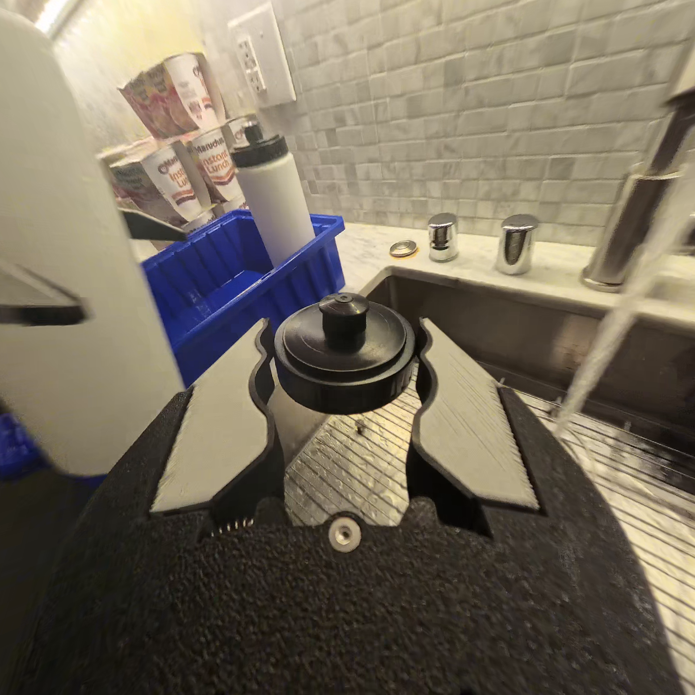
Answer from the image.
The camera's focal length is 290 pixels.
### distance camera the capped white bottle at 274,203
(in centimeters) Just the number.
34.8

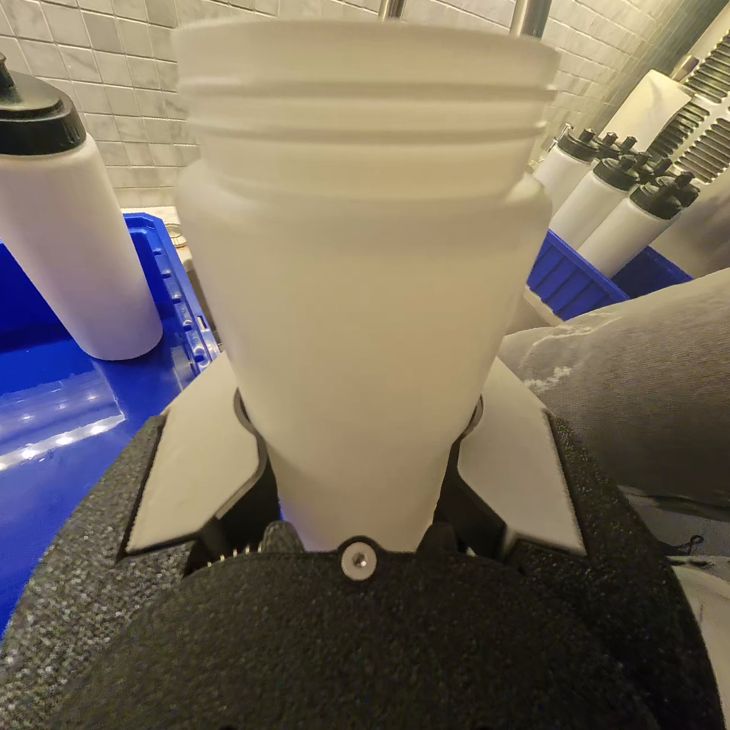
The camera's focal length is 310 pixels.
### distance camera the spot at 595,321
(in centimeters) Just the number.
22.0

